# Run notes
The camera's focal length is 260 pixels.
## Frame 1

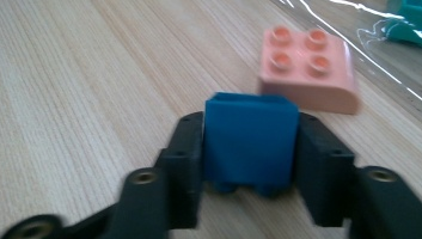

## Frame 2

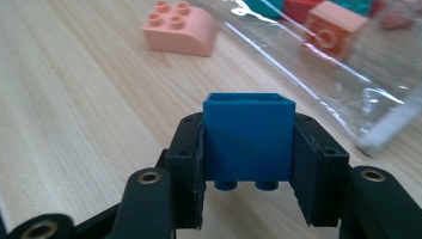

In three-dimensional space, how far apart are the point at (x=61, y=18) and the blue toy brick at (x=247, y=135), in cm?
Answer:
roughly 21.3 cm
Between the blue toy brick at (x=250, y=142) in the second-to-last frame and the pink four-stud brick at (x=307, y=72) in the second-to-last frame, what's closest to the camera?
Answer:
the blue toy brick
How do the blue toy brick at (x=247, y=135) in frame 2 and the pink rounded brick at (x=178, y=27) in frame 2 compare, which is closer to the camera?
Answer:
the blue toy brick
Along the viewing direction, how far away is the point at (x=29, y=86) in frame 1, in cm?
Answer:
roughly 13.6 cm
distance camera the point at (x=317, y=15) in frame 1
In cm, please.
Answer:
roughly 15.3 cm
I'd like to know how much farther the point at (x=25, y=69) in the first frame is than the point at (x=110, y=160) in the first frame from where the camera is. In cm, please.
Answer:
roughly 2.9 cm
